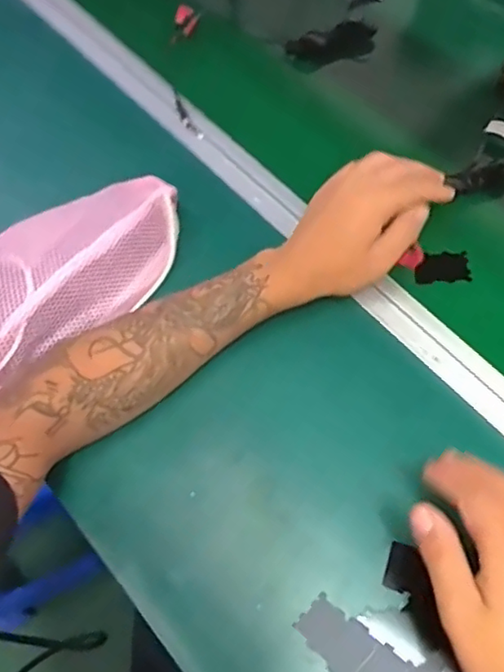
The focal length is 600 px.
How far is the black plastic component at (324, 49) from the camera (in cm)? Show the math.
Edges: (284, 52), (377, 30)
Real size ≈ 11.3 cm
Size in pixels = √((377 − 284)² + (52 − 30)²) = 96 px
Depth = focal length × real size / size in pixels = 600 × 11.3 / 96 = 70.6 cm
